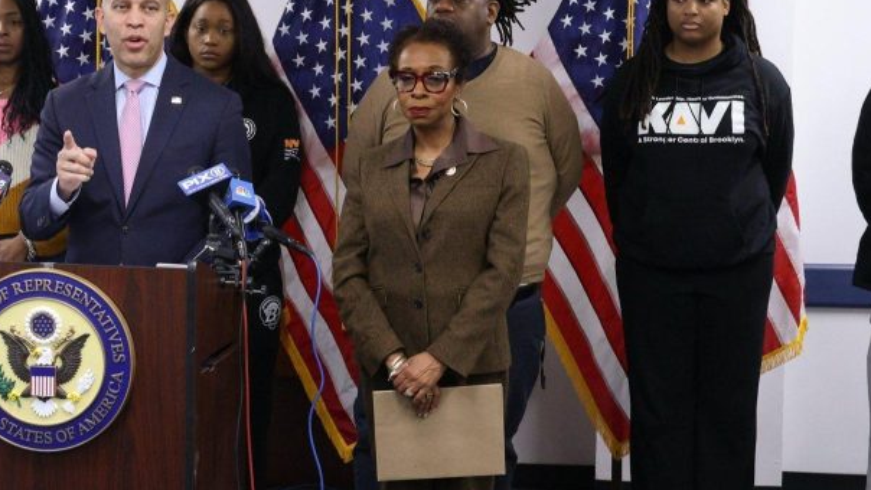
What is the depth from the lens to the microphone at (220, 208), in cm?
275.0
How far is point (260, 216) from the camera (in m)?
2.787
